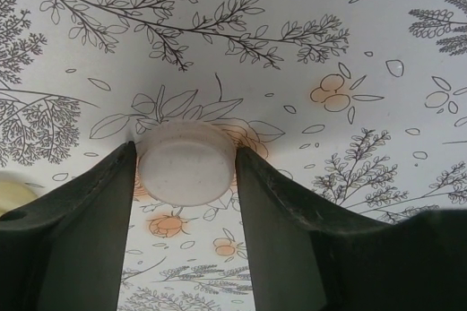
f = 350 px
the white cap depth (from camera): 14.1 centimeters
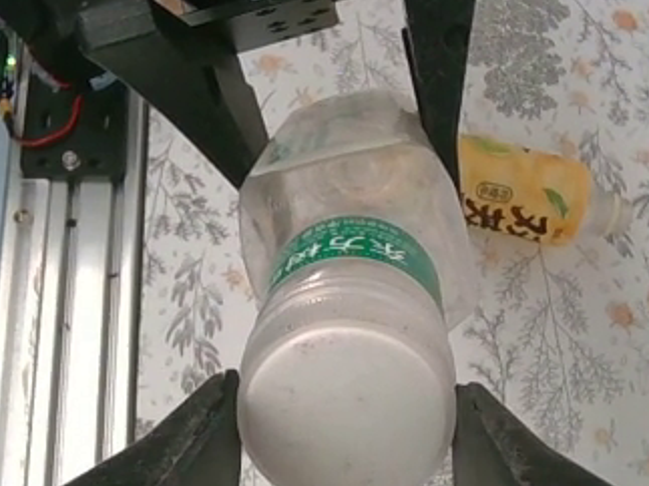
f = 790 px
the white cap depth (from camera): 13.6 centimeters
